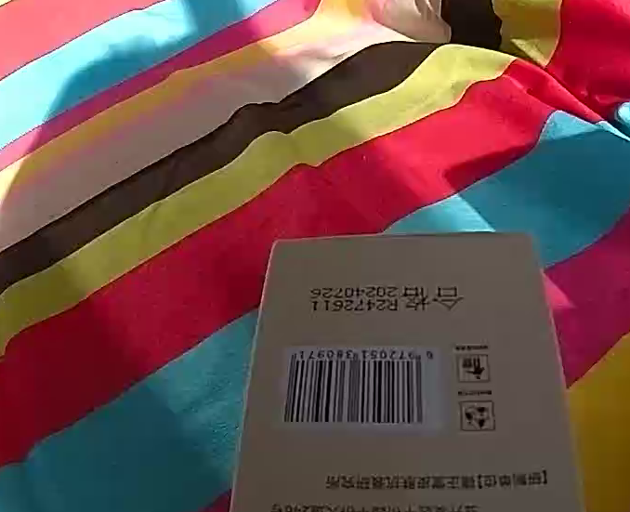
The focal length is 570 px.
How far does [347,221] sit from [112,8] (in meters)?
0.356

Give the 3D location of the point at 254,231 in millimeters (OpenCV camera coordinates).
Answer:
(-28, -11, 264)

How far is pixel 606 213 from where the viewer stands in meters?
0.226

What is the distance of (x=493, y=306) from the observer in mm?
91

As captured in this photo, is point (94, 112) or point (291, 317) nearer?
point (291, 317)

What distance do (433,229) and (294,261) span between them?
14.5 centimetres

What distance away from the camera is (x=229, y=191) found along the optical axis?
292 millimetres

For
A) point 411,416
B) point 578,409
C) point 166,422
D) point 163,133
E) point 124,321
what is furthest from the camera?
point 163,133

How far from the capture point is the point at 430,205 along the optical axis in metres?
0.251

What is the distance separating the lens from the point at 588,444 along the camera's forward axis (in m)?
0.156

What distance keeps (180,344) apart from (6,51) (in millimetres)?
370

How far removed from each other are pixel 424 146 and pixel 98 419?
0.202 meters

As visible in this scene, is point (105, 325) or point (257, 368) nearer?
point (257, 368)

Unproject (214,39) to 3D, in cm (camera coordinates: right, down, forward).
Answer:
(-9.3, -19.1, 47.5)

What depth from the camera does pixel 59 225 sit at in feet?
1.018

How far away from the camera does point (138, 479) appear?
7.12 inches

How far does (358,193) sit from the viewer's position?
268 millimetres

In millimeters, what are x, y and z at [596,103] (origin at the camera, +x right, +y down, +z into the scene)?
(147, -88, 277)

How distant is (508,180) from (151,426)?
188 millimetres

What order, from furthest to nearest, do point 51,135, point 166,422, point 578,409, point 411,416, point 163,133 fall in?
1. point 51,135
2. point 163,133
3. point 166,422
4. point 578,409
5. point 411,416

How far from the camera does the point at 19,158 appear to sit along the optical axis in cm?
40.4

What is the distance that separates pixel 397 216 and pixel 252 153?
101 mm
